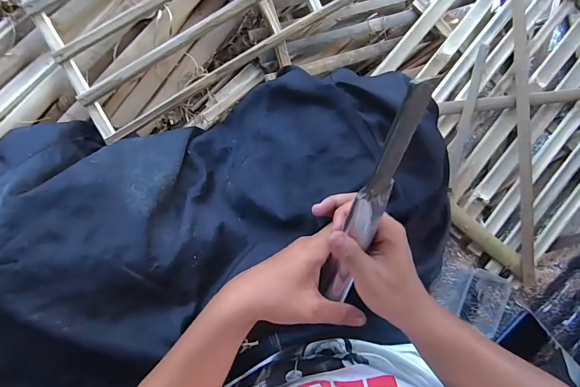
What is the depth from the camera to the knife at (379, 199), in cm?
29.7
